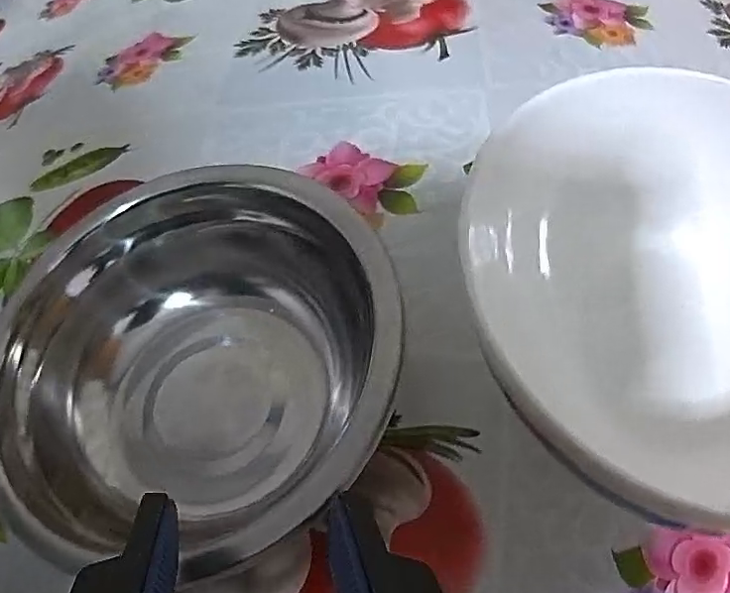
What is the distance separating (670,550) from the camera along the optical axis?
14.0cm

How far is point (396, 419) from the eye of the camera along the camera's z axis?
17.4 centimetres

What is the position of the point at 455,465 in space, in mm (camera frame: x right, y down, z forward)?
(26, 46, 164)

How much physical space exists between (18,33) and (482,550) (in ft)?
1.574

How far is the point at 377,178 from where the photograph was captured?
0.745 feet

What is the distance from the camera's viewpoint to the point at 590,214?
0.460 feet

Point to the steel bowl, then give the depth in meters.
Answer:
[189, 373], 0.185 meters

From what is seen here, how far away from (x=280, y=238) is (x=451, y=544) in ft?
0.325

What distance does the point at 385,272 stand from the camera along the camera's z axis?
0.507 feet

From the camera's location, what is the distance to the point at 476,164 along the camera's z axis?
129mm

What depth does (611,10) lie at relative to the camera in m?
0.270

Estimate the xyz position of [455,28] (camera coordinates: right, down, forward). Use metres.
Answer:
(0.048, -0.129, 0.275)

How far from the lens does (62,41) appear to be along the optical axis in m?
0.360

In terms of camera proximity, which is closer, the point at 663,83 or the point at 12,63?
the point at 663,83

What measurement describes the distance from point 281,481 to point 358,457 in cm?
4.2

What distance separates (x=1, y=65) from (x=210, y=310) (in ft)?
1.070

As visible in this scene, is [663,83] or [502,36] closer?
[663,83]

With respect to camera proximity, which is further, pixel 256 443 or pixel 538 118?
pixel 256 443
